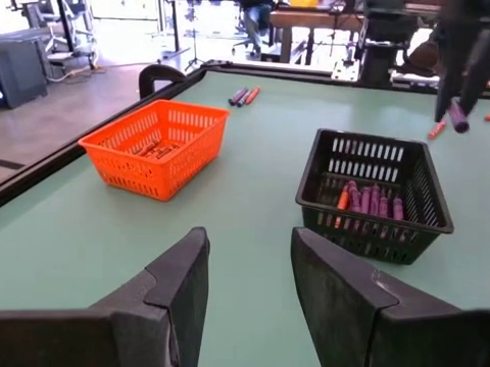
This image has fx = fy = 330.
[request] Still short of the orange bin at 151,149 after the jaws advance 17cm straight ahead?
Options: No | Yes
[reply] Yes
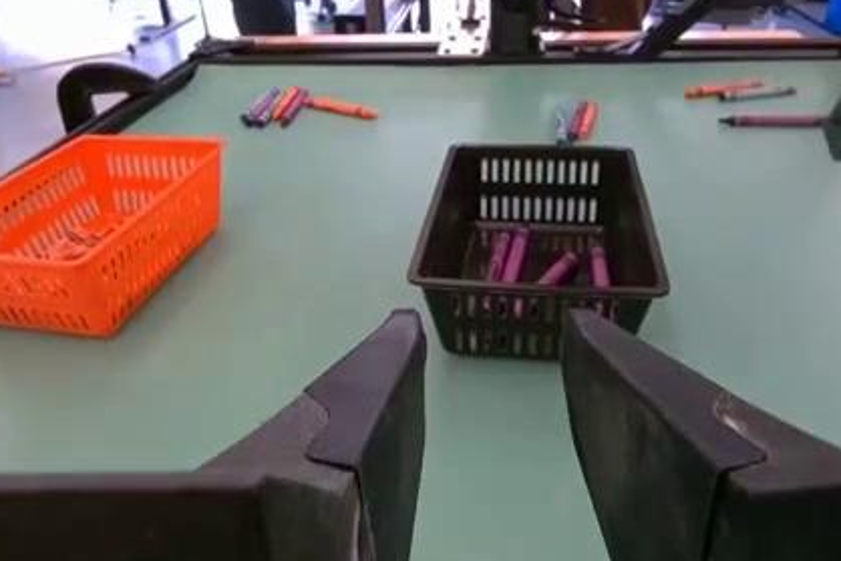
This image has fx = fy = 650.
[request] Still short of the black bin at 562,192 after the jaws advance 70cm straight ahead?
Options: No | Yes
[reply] No
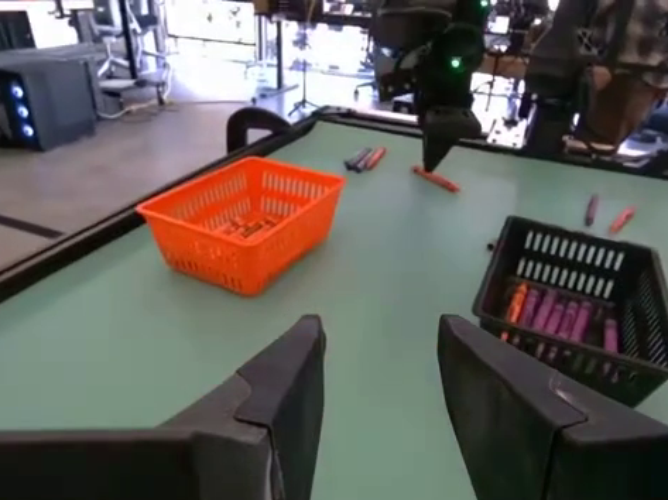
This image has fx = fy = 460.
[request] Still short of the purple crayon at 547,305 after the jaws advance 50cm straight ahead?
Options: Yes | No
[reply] No
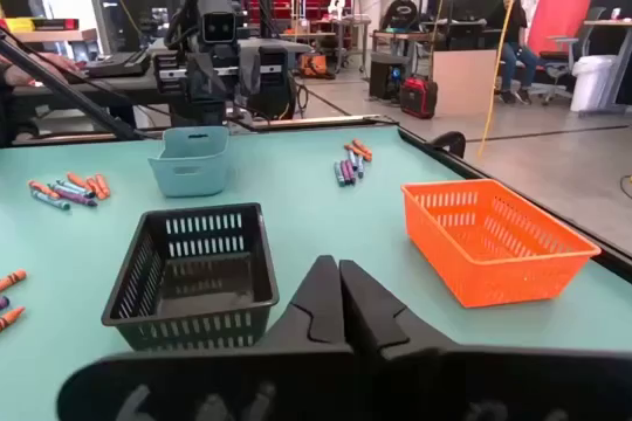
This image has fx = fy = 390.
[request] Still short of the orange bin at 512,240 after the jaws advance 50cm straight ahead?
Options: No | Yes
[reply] No
